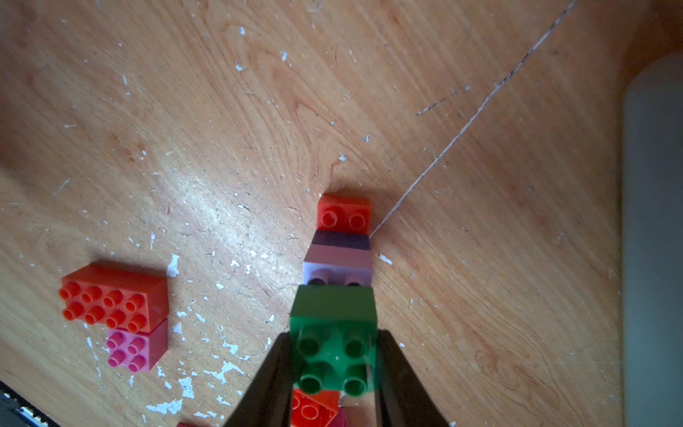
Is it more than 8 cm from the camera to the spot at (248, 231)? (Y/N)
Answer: Y
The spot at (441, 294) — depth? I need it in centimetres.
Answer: Depth: 17 cm.
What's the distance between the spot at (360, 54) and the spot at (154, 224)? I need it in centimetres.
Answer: Somewhere around 18 cm.
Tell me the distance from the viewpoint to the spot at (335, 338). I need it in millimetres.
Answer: Looks like 83 mm.
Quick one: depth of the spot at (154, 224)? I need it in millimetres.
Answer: It's 175 mm away.
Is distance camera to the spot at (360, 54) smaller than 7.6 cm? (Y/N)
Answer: N
